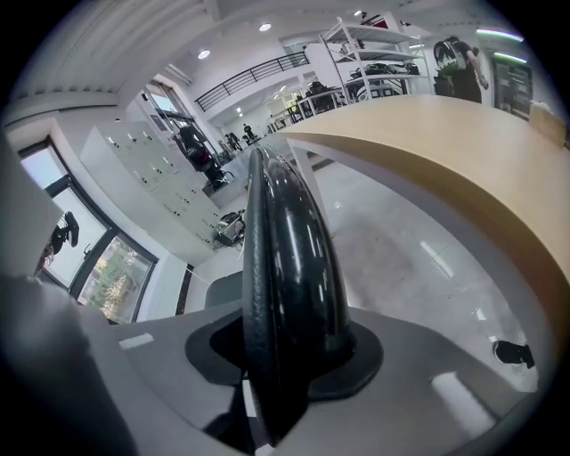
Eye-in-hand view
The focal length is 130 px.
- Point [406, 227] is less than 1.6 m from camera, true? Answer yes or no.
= Yes
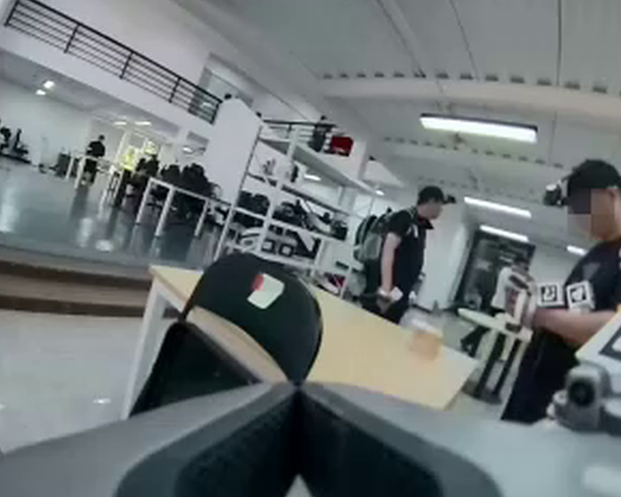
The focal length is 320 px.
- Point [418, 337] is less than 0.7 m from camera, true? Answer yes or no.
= No
